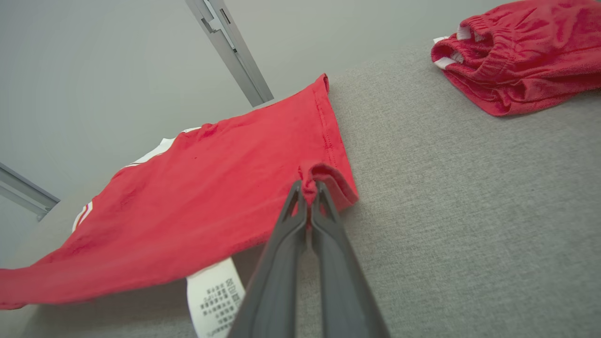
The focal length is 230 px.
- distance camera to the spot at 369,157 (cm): 21.2
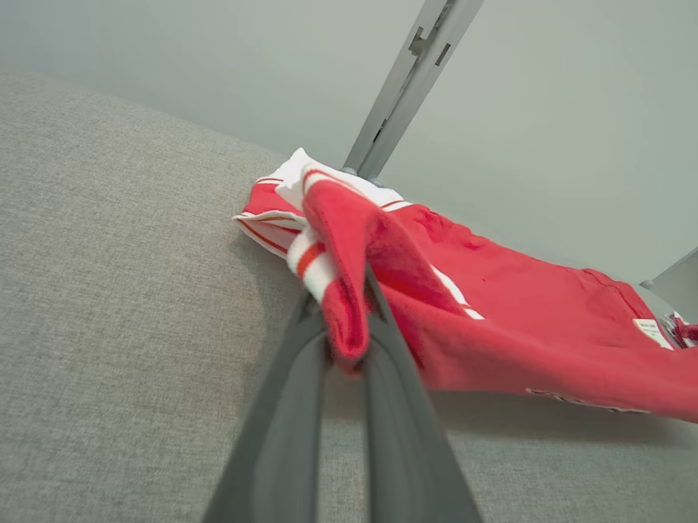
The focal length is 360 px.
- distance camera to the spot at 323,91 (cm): 57.4
